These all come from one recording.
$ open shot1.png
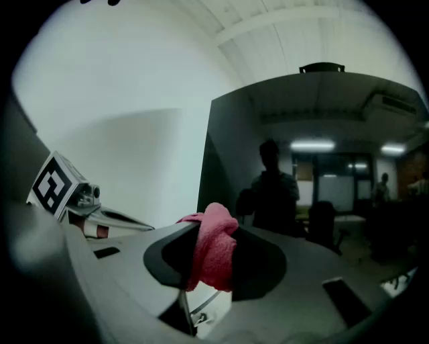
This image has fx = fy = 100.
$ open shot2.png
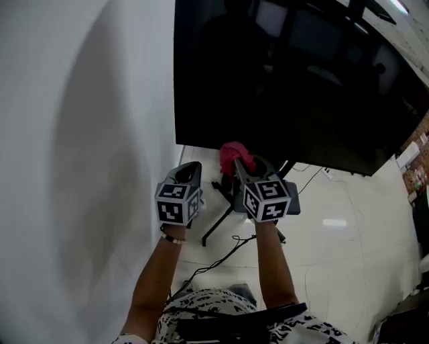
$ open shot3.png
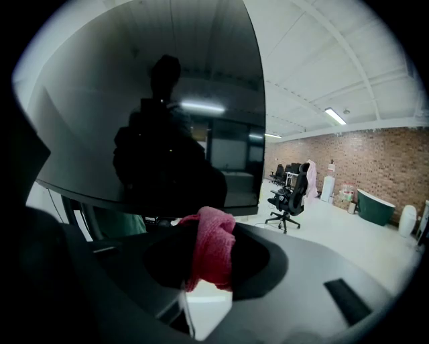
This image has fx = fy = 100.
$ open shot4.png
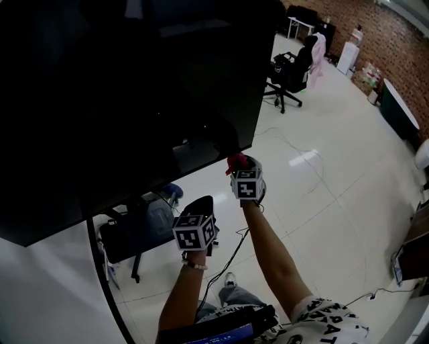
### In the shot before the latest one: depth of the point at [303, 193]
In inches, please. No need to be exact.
It's 51 inches away.

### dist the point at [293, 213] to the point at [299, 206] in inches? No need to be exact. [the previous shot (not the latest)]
approx 6 inches

